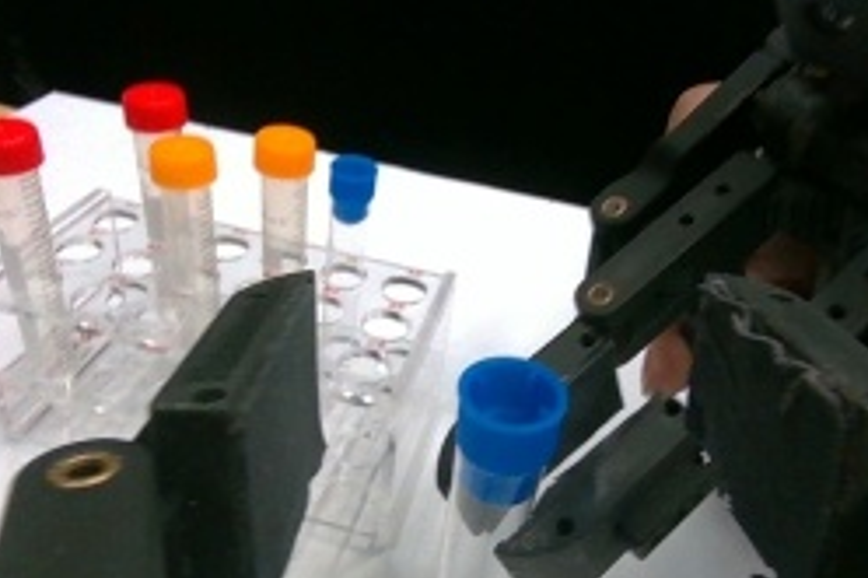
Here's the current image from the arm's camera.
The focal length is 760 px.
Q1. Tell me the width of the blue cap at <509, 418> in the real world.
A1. 1.4 centimetres

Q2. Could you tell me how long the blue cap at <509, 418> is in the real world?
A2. 2.2 centimetres

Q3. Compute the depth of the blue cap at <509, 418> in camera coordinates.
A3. 11.8 centimetres

